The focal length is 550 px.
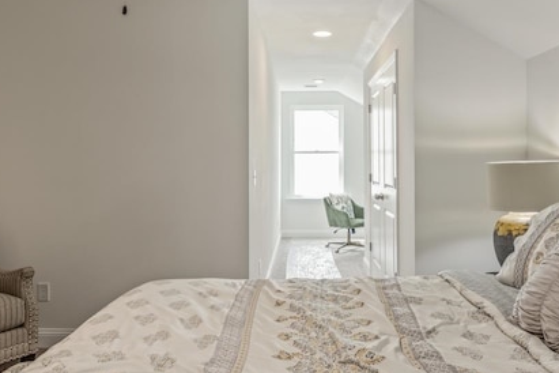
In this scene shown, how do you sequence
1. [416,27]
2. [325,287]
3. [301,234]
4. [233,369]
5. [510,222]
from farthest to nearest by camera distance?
[301,234] → [416,27] → [510,222] → [325,287] → [233,369]

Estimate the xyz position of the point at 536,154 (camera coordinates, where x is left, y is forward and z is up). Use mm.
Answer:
(-1642, 3487, 205)

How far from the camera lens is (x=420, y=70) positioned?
3593mm

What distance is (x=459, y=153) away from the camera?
3.61 metres

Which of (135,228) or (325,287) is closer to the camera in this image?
(325,287)

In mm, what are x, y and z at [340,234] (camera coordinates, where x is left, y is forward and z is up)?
(-974, 8760, -764)

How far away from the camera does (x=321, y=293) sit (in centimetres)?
220

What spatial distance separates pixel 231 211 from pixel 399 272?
55.2 inches

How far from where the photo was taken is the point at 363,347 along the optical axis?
61.7 inches

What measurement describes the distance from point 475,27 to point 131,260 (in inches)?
107

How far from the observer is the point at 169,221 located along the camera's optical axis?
360 cm

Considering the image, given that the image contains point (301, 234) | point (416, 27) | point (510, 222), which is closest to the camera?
point (510, 222)

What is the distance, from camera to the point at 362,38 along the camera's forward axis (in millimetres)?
5064

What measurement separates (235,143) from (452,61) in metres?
1.52

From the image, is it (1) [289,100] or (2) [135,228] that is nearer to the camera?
(2) [135,228]

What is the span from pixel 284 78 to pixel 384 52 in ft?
9.05

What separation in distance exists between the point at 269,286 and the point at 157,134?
5.46ft

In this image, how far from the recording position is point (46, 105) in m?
3.59

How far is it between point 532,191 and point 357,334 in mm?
1685

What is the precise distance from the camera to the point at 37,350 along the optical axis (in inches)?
130

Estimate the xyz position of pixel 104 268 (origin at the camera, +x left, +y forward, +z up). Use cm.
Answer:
(115, 363, -54)

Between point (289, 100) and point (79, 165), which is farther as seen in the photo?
point (289, 100)

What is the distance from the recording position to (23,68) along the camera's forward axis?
358 centimetres
